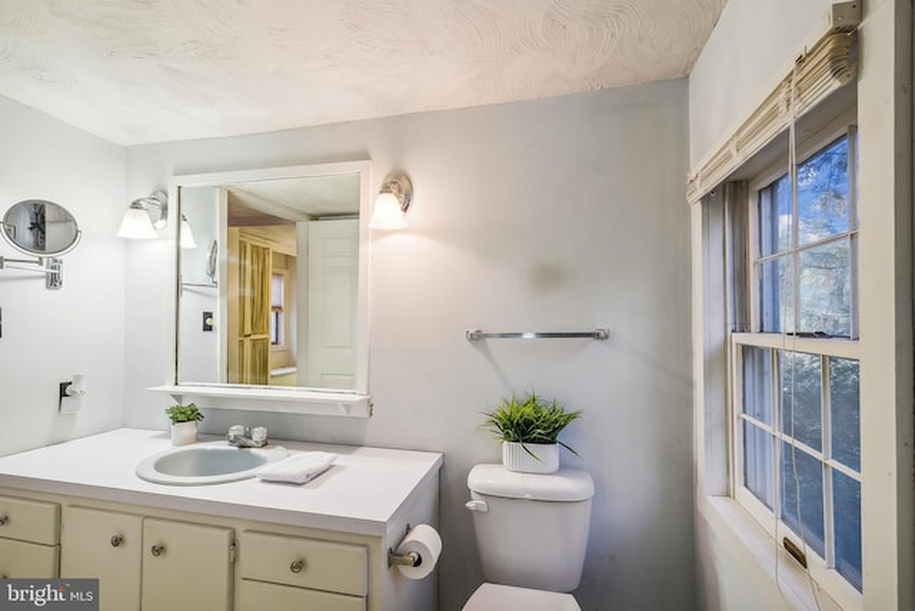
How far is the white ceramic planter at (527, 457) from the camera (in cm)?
143.7
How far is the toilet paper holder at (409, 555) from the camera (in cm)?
116.4
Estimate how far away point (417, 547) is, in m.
1.171
